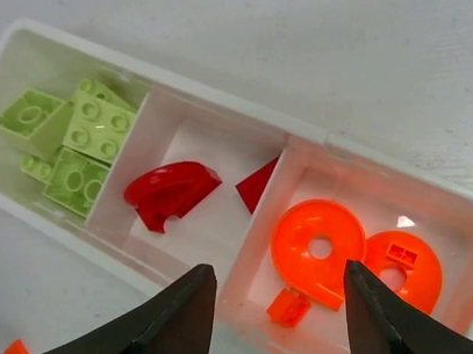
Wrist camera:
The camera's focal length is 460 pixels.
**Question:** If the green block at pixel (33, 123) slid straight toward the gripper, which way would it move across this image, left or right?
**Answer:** Right.

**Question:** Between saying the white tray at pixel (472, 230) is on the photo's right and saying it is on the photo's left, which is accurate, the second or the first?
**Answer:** The first.

